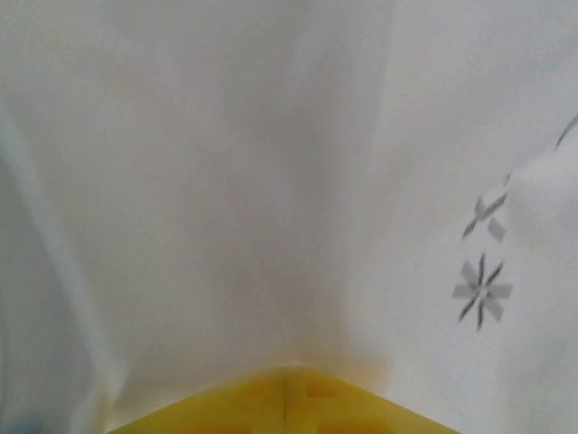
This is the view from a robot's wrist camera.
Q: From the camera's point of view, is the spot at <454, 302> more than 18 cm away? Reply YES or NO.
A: NO
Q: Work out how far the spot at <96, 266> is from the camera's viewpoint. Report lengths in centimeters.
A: 9.7 cm
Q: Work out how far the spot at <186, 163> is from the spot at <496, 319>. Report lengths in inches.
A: 3.4 in
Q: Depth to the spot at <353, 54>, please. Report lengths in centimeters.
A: 11.2 cm
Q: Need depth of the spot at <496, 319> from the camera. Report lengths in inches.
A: 4.9 in
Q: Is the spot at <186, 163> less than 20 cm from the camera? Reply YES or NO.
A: YES
